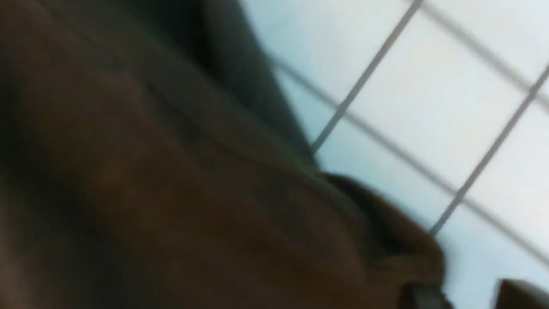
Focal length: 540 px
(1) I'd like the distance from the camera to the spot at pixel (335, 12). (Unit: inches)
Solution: 6.6 inches.
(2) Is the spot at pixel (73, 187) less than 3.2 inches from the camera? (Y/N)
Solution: N.
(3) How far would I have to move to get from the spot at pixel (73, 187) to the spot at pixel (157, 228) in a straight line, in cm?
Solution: 2.9 centimeters.
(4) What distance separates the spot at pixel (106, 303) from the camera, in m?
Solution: 0.168 meters.
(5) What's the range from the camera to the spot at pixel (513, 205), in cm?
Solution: 17.3 centimeters.
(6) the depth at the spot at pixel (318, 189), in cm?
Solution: 16.6 centimeters.
